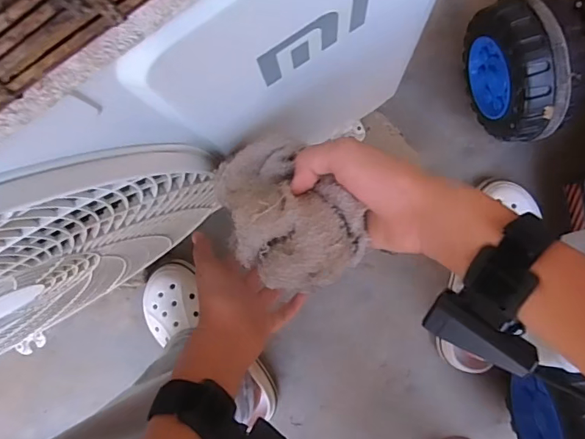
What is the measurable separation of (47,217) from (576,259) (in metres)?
0.326

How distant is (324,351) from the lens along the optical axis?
0.748m

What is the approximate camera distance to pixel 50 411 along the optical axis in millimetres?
799

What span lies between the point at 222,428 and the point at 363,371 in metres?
0.453

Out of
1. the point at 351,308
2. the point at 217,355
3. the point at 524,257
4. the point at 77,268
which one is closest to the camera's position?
the point at 524,257

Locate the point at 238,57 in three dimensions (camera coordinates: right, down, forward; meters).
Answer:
(-0.032, -0.095, 0.266)

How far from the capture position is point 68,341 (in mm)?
802

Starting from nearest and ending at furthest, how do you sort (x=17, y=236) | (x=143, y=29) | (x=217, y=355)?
(x=143, y=29), (x=17, y=236), (x=217, y=355)

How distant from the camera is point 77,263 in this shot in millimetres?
466

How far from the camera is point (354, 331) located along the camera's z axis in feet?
2.437

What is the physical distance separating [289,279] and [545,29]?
0.464 meters

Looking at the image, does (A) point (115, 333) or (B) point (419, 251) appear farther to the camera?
(A) point (115, 333)

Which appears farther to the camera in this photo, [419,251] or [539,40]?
[539,40]

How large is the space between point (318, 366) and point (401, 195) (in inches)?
20.57

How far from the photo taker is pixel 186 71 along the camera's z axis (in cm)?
24.8

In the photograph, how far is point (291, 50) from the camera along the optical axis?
0.970 ft

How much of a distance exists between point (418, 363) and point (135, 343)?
47.4cm

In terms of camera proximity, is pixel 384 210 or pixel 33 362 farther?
pixel 33 362

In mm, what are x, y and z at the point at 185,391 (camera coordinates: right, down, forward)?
(-77, 123, 331)

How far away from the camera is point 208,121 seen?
333mm

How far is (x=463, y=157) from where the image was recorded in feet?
2.434

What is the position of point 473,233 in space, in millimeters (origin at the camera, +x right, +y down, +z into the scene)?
(109, 8, 276)

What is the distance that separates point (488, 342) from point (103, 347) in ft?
2.262
